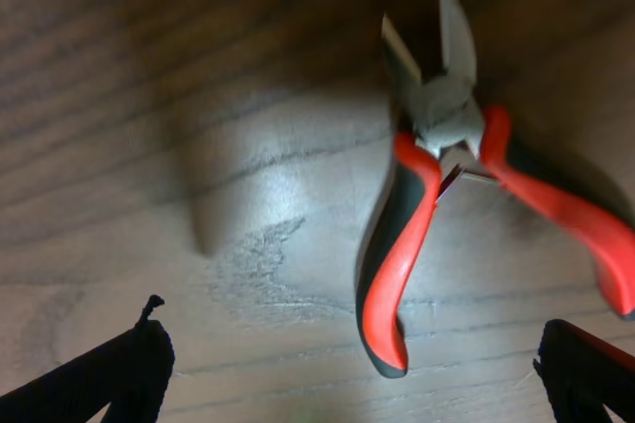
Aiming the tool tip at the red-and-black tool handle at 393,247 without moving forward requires 0.011 m to the right and 0.023 m up.
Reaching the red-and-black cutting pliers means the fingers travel 0.018 m to the right, 0.058 m up and 0.009 m forward.
